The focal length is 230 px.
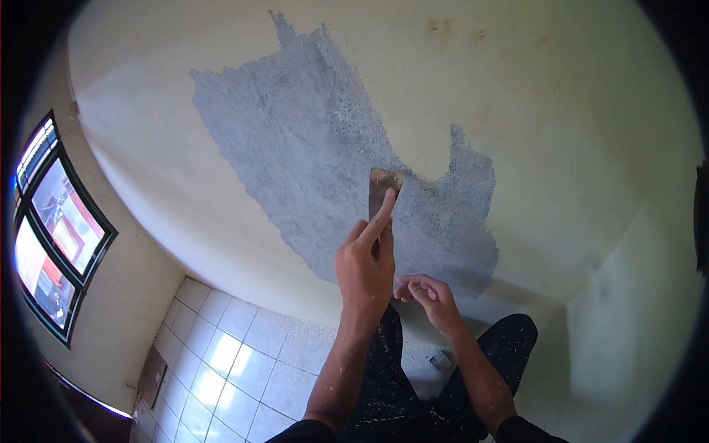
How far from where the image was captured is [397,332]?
1.936 ft

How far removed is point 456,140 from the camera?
0.862 feet

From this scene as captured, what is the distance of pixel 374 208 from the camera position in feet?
1.060

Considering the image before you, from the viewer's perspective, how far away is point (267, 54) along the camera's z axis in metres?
0.232

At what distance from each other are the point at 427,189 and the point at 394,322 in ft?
1.375

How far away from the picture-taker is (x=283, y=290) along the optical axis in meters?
0.972

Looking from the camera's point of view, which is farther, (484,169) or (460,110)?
(484,169)

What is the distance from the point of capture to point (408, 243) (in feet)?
1.462

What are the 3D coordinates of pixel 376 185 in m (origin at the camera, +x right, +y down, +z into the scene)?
(0.019, -0.048, 0.317)

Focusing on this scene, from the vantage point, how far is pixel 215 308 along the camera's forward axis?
4.741ft

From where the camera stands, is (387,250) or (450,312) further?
(450,312)

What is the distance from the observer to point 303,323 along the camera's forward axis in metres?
1.248

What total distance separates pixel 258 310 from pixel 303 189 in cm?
132.1

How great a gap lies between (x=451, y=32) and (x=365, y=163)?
22.2 centimetres

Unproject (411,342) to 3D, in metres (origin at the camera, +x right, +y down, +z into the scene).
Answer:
(0.253, 0.640, 1.047)

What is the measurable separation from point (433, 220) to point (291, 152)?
0.879 ft

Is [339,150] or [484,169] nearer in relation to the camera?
[484,169]

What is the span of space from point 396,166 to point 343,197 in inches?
4.83

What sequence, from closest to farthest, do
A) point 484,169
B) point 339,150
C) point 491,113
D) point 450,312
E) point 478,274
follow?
point 491,113 < point 484,169 < point 339,150 < point 450,312 < point 478,274

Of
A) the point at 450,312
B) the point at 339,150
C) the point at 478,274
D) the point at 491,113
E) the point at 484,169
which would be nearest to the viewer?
the point at 491,113

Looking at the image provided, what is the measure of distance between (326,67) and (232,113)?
19.7cm

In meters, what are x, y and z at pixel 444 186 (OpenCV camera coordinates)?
(0.122, -0.049, 0.322)

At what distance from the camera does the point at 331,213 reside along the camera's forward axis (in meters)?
0.444
